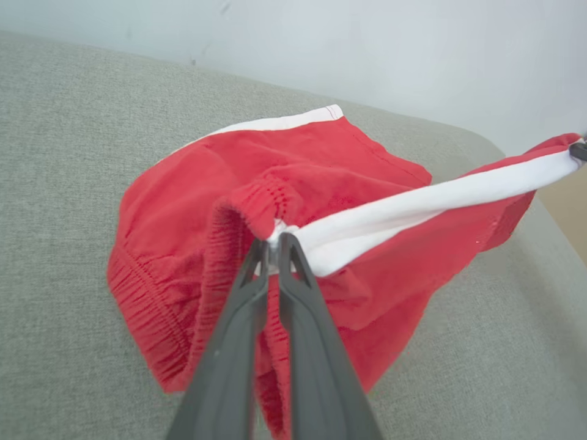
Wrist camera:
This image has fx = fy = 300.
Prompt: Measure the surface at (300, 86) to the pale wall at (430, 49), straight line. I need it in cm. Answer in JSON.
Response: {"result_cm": 24.1}

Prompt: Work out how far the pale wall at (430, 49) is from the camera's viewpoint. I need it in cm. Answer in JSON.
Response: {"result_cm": 54.1}

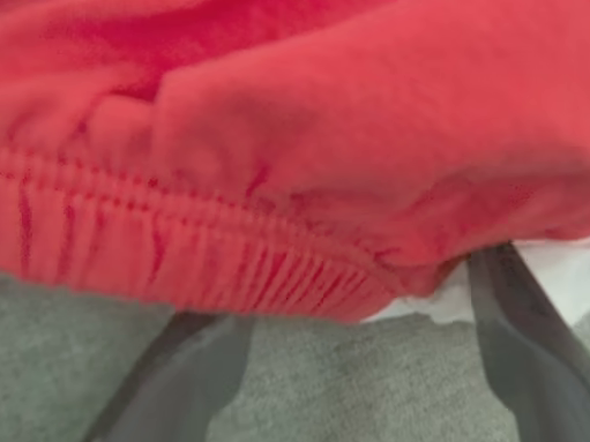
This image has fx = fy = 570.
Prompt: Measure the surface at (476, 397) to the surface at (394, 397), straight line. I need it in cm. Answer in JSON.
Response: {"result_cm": 2.1}

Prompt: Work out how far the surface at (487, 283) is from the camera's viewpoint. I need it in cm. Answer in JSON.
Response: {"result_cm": 8.6}

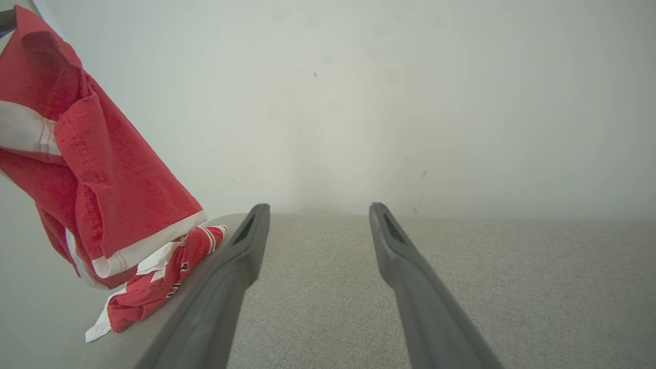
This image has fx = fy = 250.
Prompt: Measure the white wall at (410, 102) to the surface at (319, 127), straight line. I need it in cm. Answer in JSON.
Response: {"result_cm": 20.0}

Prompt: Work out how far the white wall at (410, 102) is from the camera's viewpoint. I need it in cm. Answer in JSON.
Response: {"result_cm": 44.7}

